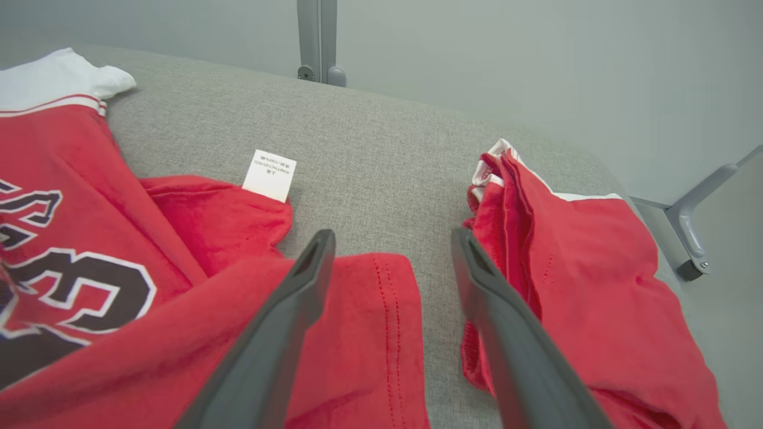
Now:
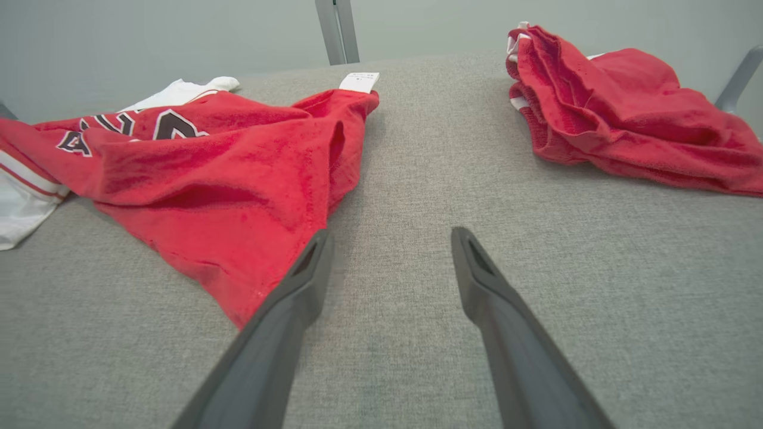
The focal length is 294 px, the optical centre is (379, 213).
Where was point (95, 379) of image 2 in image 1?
out of view
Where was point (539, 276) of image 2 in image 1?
out of view
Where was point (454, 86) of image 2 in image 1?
[405, 180]
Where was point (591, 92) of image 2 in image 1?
hidden
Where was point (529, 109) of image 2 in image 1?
hidden
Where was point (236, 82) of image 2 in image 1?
[131, 82]
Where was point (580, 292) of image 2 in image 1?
out of view
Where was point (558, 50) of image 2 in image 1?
[530, 229]
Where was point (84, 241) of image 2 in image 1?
out of view
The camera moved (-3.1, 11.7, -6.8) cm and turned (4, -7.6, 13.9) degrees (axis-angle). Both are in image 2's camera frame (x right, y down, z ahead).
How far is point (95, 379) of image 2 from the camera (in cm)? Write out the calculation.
Same point in image 1: out of view, so can't triangulate
Depth by eye ≈ 15.2 cm
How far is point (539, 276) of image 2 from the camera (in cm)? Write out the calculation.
Same point in image 1: out of view, so can't triangulate
Depth by eye ≈ 15.8 cm
